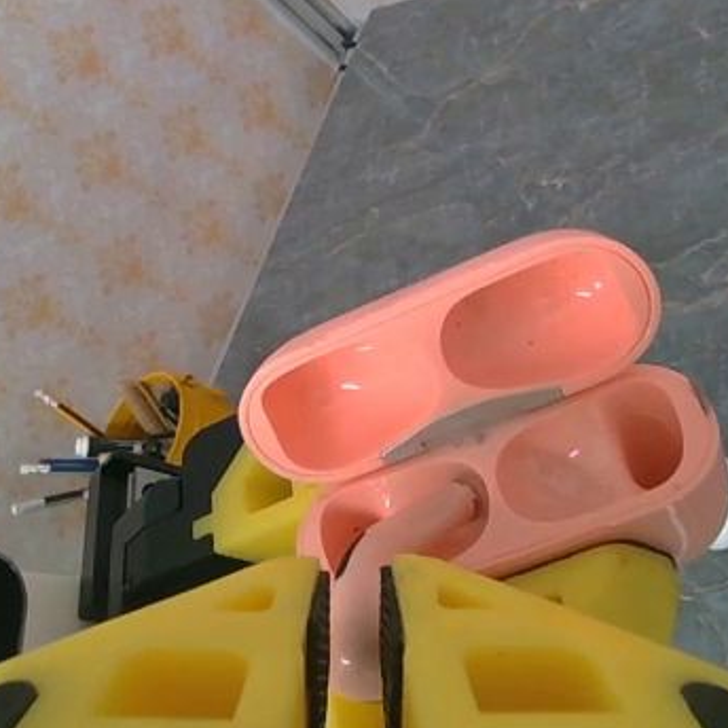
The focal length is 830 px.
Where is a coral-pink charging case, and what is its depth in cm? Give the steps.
Position in the image: (483, 426)
Edge pixels: (299, 531), (670, 370)
Apparent size = √((670 − 299)² + (531 − 370)²) = 404 px
Real size ≈ 5.7 cm
Distance from the camera = focal length × real size / apparent size = 830 × 5.7 / 404 = 11.7 cm
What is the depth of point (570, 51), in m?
0.636
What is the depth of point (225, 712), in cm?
6.9
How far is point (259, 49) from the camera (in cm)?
85.5
